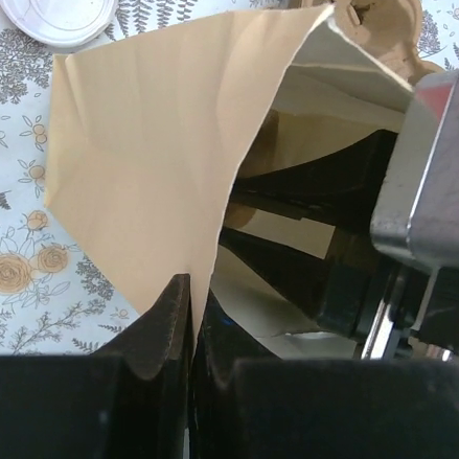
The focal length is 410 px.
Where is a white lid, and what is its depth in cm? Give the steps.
Position in the image: (62, 14)
Edge pixels: (6, 14), (113, 14)
Size in the image = 113 − 6 = 107 px
Physical size ≈ 8.1 cm
Distance = focal length × physical size ÷ size in the image = 410 × 8.1 ÷ 107 = 31.0 cm
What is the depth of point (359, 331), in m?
0.13
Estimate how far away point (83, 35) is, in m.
0.33
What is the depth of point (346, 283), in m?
0.13
